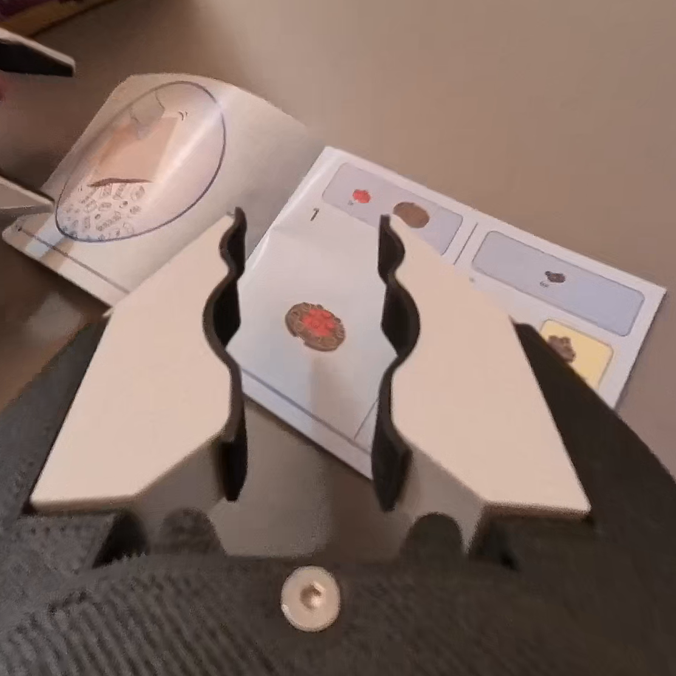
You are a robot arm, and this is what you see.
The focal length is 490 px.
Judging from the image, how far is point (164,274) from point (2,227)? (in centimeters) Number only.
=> 18.0
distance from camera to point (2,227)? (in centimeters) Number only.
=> 22.4
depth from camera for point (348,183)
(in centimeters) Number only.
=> 19.4
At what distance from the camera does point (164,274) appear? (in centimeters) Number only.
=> 10.2
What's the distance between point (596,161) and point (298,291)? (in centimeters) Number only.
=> 12.4
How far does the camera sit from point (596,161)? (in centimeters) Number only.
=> 18.3
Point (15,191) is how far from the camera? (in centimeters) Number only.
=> 16.4
